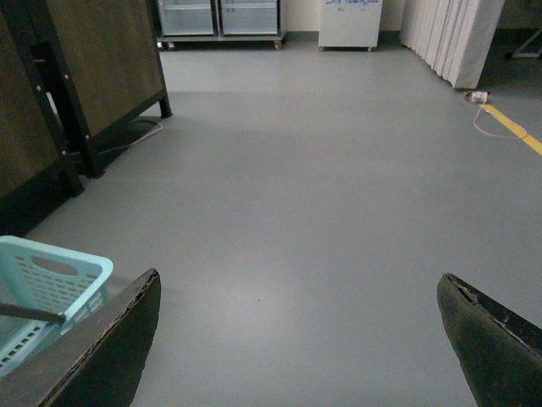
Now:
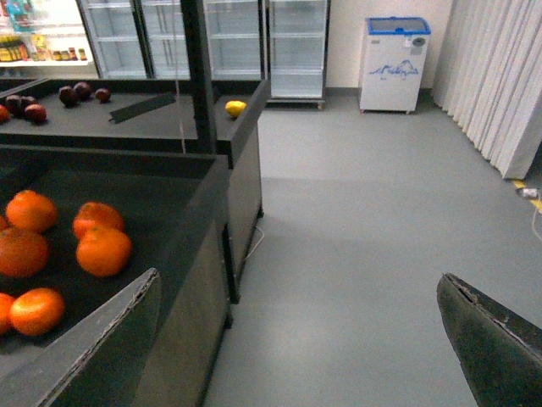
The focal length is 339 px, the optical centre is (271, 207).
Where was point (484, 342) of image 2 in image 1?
on the gripper
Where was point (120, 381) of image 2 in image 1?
on the gripper
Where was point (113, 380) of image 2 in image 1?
on the gripper
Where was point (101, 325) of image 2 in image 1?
on the gripper
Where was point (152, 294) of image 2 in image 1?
on the gripper
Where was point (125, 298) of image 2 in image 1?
on the gripper
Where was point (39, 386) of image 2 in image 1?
on the gripper
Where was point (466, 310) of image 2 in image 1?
on the gripper
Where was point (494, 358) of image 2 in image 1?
on the gripper
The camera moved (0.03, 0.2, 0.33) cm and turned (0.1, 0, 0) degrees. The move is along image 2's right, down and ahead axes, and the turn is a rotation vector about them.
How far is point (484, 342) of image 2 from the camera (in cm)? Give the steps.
Match in image 1: it moves with the camera, so can't triangulate
Depth by eye ~ 8.1 cm
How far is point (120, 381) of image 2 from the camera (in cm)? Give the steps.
Match in image 1: it moves with the camera, so can't triangulate
Depth by eye ~ 7.9 cm
